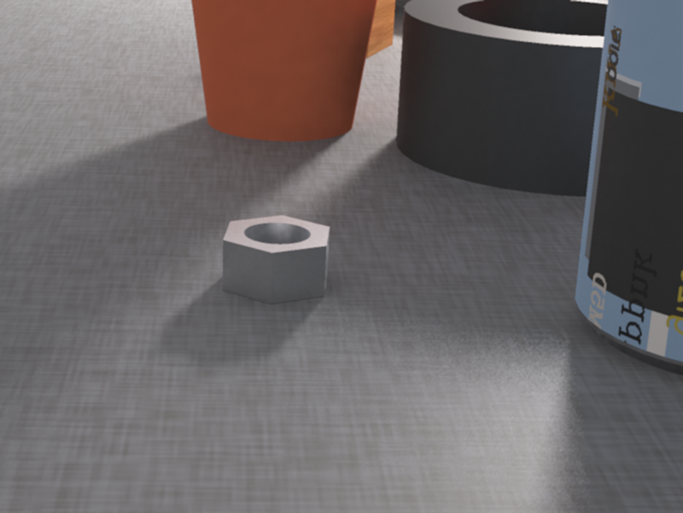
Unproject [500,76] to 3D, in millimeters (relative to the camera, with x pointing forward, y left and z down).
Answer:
(423, -50, -57)

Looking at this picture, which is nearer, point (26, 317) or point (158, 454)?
point (158, 454)

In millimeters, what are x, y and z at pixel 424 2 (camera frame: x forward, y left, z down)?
(481, -30, -91)

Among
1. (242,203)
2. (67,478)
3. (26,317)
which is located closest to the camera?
(67,478)

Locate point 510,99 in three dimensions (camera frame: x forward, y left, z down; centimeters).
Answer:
(42.3, -5.3, -4.9)

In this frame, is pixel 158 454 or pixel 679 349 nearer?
pixel 158 454

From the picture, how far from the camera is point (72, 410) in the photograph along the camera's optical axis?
271 mm

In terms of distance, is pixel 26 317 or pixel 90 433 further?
pixel 26 317

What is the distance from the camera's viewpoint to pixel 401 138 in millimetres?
469

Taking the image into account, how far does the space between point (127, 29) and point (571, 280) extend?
371mm

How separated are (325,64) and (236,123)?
3.9 centimetres

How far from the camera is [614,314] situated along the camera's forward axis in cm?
30.6

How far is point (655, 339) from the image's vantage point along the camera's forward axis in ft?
0.978

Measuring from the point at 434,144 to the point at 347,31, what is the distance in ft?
0.178

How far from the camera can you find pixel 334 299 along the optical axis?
1.098 feet

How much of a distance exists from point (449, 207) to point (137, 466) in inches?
7.26

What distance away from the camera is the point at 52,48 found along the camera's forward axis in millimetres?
613

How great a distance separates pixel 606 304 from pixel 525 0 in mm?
220

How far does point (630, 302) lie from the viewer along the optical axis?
301 millimetres

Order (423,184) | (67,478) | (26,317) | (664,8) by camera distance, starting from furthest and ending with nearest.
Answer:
(423,184), (26,317), (664,8), (67,478)

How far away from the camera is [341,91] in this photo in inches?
18.82

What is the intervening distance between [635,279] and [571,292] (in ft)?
0.160

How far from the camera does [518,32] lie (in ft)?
1.410
